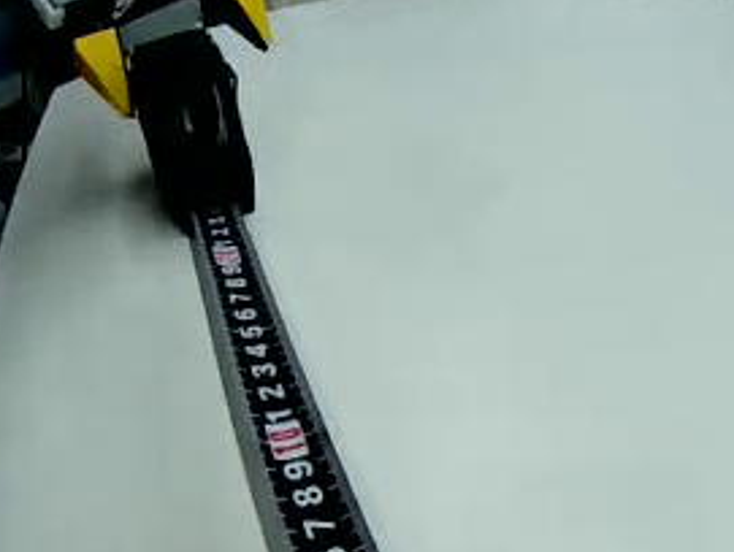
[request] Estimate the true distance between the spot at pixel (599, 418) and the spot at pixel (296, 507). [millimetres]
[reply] About 99 millimetres apart.
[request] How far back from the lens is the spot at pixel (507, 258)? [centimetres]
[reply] Approximately 23.1 centimetres.
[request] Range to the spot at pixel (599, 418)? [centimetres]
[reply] Looks like 16.9 centimetres.
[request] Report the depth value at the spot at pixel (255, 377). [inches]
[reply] It's roughly 7.2 inches from the lens.
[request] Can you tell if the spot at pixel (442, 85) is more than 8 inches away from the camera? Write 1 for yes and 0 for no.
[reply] 1
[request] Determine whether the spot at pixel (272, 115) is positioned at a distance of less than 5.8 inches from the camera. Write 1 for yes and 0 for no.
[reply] 0
